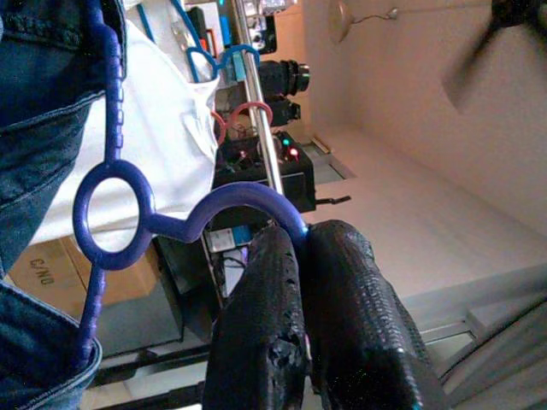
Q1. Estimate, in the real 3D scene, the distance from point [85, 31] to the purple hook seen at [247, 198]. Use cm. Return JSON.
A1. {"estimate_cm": 15.1}

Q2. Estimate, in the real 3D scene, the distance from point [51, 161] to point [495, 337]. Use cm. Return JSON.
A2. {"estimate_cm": 151.3}

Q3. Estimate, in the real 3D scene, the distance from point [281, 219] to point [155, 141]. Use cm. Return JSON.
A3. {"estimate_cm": 46.7}

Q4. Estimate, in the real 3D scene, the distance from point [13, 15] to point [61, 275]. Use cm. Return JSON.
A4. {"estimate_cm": 110.4}

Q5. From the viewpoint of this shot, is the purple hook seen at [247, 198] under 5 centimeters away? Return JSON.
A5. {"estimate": false}

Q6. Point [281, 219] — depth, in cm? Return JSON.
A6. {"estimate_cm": 9.0}

